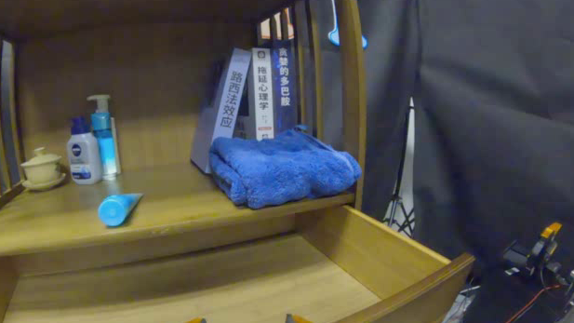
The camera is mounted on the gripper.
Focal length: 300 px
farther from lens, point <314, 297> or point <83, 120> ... point <83, 120>
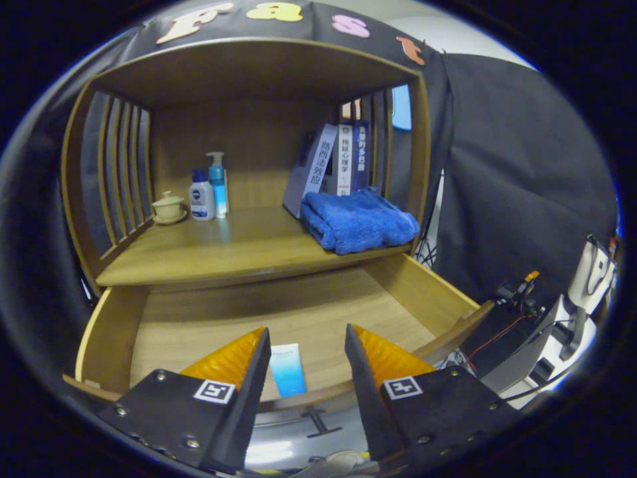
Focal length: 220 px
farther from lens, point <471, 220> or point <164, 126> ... point <471, 220>
